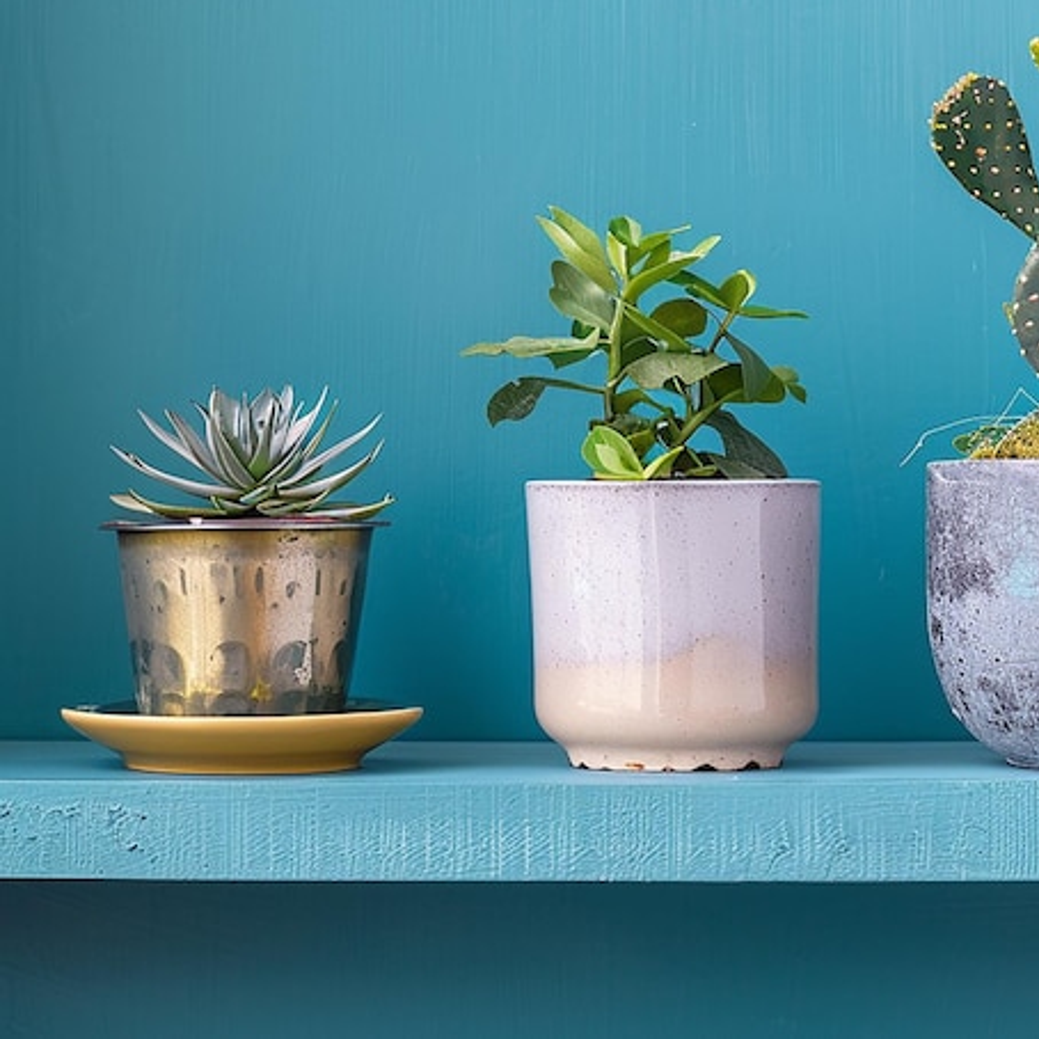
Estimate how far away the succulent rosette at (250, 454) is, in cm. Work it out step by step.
Edges: (113, 454), (380, 451)
Actual span ~ 10.7 cm
Apparent span = sqrt((380 - 113)**2 + (454 - 451)**2) = 267 px
Focal length ~ 4340 px
Distance = focal length * actual span / apparent span = 4340 * 10.7 / 267 = 173.9 cm
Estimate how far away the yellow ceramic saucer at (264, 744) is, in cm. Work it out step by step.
Edges: (63, 721), (420, 719)
Actual span ~ 13.9 cm
Apparent span = sqrt((420 - 63)**2 + (721 - 719)**2) = 357 px
Distance = focal length * actual span / apparent span = 4340 * 13.9 / 357 = 169.0 cm
